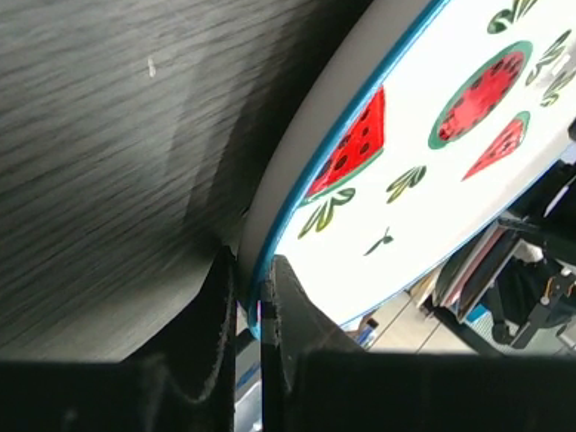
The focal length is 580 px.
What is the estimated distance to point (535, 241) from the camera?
0.50 metres

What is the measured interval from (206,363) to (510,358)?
49mm

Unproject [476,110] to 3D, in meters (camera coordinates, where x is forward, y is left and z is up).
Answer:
(0.188, -0.060, 0.034)

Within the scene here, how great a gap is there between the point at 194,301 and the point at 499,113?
0.15m

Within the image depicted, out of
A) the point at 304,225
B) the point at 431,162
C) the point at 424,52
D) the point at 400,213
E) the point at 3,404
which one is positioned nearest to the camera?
the point at 3,404

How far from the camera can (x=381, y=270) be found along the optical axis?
0.822ft

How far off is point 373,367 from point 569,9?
0.17 metres

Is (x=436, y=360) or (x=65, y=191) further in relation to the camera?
(x=65, y=191)

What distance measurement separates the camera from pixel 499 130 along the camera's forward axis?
225 millimetres

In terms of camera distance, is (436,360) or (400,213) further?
(400,213)

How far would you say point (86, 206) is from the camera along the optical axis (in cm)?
8.4

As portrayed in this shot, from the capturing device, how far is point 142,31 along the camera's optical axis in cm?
6.6

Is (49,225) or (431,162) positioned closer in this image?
(49,225)

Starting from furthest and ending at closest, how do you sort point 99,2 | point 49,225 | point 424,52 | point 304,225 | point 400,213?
1. point 400,213
2. point 304,225
3. point 424,52
4. point 49,225
5. point 99,2

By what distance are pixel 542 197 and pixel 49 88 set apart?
487mm

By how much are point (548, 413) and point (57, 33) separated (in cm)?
5.3

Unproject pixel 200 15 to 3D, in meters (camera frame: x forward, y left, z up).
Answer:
(0.073, 0.011, 0.026)

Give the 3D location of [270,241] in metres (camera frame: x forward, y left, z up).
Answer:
(0.121, 0.004, -0.005)

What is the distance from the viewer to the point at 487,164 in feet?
0.82

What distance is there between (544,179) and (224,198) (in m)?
0.43

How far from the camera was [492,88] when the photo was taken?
0.593 ft

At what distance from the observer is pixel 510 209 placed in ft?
1.66

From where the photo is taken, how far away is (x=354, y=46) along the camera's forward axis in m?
0.10
